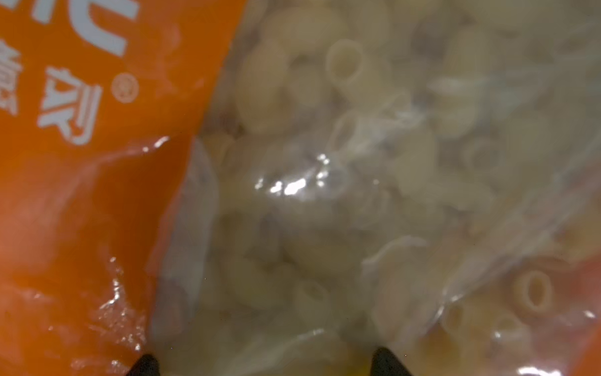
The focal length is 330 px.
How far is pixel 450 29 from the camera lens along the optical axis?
0.079m

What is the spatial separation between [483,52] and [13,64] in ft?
0.342

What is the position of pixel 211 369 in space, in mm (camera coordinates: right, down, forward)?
(-27, 50, 99)

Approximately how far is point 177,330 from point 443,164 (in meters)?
0.085

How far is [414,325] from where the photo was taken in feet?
0.340

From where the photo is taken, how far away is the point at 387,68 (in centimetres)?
8.0

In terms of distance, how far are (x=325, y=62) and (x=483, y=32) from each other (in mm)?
34

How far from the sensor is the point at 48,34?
65mm

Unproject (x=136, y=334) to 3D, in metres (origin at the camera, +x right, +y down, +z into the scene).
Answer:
(-0.050, 0.041, 0.098)

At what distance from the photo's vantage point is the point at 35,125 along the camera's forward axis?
71mm

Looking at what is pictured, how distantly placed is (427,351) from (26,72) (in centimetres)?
12.5

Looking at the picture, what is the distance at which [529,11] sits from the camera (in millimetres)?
78

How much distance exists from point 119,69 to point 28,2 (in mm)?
22

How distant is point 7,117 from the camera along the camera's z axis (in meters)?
0.070

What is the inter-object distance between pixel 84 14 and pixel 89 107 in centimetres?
1.9

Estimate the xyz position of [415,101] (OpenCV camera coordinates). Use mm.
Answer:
(26, -19, 82)

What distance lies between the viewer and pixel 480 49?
0.260 feet

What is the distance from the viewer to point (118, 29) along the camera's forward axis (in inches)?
2.64
